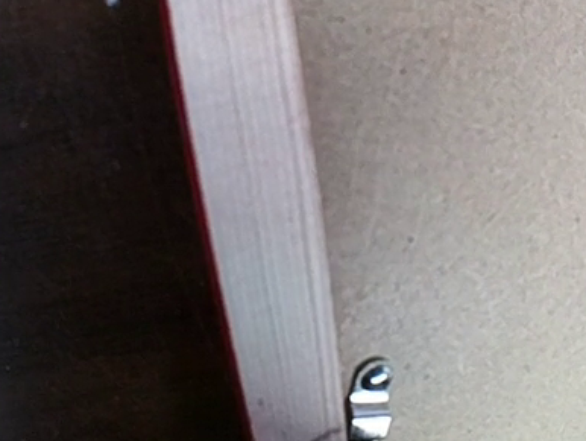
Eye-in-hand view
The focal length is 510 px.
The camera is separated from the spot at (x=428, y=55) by 0.075 m.
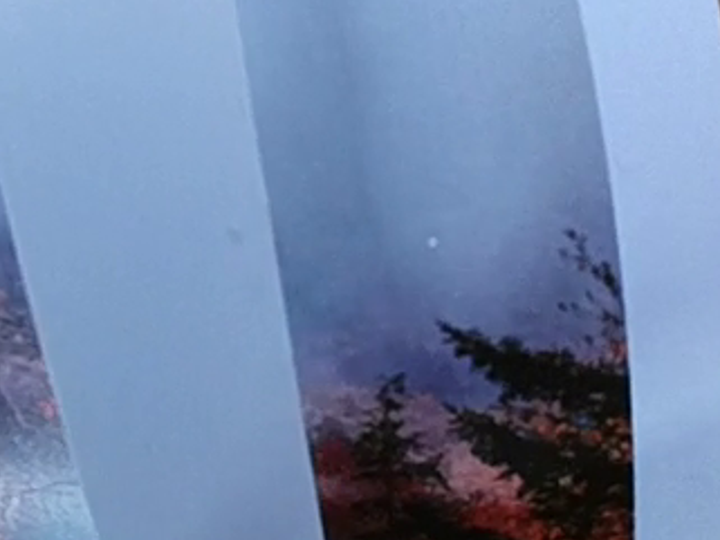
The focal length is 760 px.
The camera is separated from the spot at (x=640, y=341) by 0.088 m.
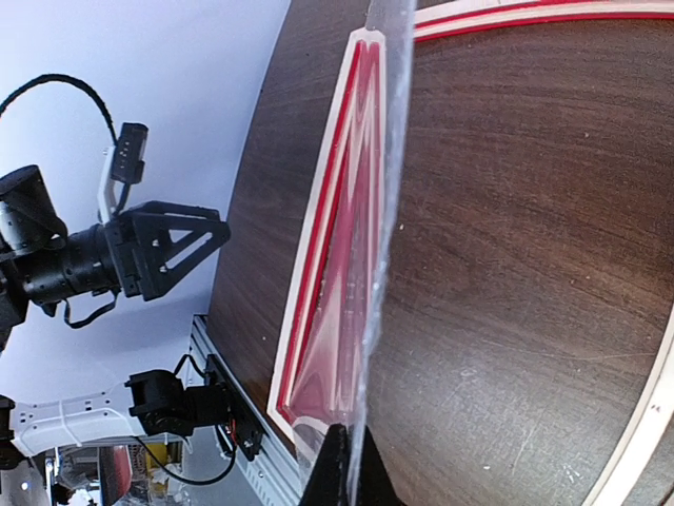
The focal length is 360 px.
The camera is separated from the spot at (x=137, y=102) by 0.467 m.
